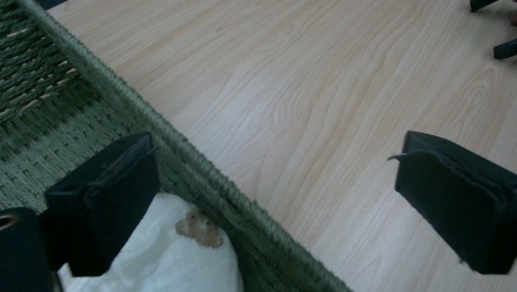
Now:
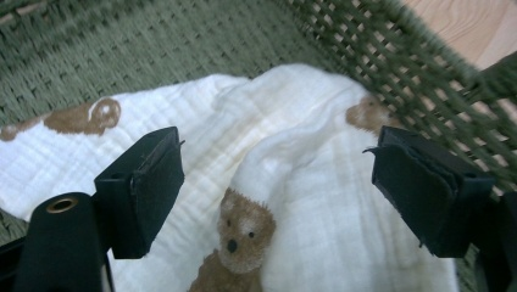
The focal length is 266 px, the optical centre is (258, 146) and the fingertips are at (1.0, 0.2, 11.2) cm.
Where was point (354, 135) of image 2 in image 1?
[184, 242]
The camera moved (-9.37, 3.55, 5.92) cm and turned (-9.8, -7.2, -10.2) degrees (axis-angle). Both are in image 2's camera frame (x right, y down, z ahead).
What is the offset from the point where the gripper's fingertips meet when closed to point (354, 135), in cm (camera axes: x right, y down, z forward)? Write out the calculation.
In image 1: (184, 242)
Lens distortion: small
Without the rotation = (184, 242) rotated by (9.8, 7.2, 10.2) degrees = (210, 181)
Disparity in x = 210 − 354 = -144 px
Pixels from centre = 210 − 258 = -48 px
Depth = (focal length × move right − pixels from centre × move ahead) ÷ disparity = (266 × (-9.37) − (-48) × 5.92) ÷ (-144) = (-2492.42 − (-284.16)) ÷ (-144) = -2208.26 ÷ (-144) = 15.3 cm
Right of the camera = (x − centre x) × depth ÷ focal length = (354 − 258) × 15.3 ÷ 266 = 5.5 cm
Down from the camera = (y − centre y) × depth ÷ focal length = (135 − 146) × 15.3 ÷ 266 = -0.6 cm
From the fingertips = (right, down, depth) − fingertips = (5.5, -0.6, 15.3) − (1.0, 0.2, 11.2) = (4.5, -0.8, 4.1) cm
Is that point where the fingertips would close? no
